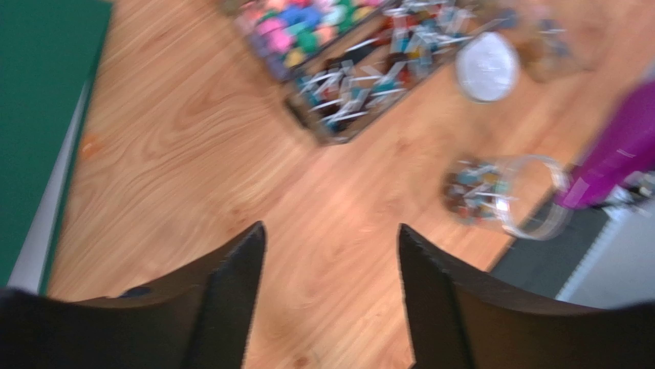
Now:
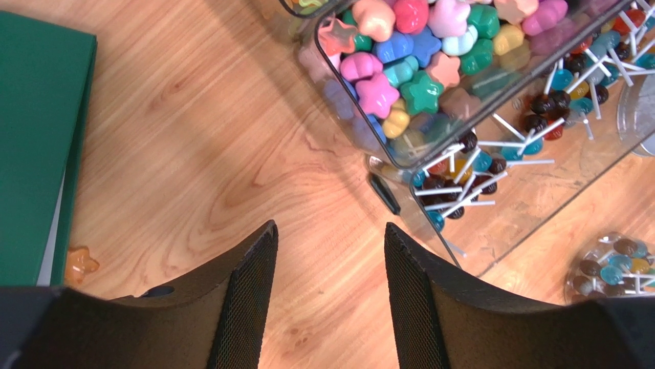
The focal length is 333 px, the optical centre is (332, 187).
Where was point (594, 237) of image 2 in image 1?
[455, 159]
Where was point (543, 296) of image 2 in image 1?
[425, 203]
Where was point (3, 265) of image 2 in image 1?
[52, 114]
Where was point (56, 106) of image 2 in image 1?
[89, 35]
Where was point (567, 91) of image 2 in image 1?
[406, 51]
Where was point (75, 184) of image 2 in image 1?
[93, 89]
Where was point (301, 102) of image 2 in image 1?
[236, 52]
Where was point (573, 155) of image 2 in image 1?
[426, 98]
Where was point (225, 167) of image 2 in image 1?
[187, 88]
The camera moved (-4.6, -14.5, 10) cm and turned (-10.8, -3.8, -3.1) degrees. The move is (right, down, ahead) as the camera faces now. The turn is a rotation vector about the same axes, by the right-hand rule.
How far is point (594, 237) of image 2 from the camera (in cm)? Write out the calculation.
In image 1: (455, 159)
Lens distortion: small
With the camera's turn undone = (455, 159) rotated by (10.8, 3.8, 3.1) degrees = (489, 100)
Disparity in y = 100 - 237 = -137 px
Pixels from centre = 100 - 187 = -87 px
Depth = (focal length · move down - pixels from centre · move ahead) / disparity = (333 · (-14.5) - (-87) · 10) / (-137) = (-4828.5 - (-870)) / (-137) = -3958.5 / (-137) = 28.9 cm
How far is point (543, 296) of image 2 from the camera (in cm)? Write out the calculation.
In image 1: (425, 203)
Lens distortion: small
With the camera's turn undone = (425, 203) rotated by (10.8, 3.8, 3.1) degrees = (451, 145)
Disparity in y = 145 - 296 = -151 px
Pixels from centre = 145 - 187 = -42 px
Depth = (focal length · move down - pixels from centre · move ahead) / disparity = (333 · (-14.5) - (-42) · 10) / (-151) = (-4828.5 - (-420)) / (-151) = -4408.5 / (-151) = 29.2 cm
